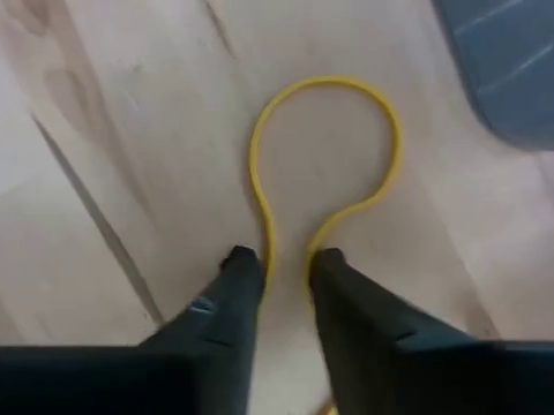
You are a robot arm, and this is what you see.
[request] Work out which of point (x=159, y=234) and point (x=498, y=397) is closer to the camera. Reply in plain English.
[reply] Point (x=498, y=397), I think.
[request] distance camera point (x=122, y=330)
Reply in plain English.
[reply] Point (x=122, y=330) sits about 9.6 cm away.
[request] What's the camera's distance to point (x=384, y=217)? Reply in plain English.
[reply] It's 10.3 cm away.
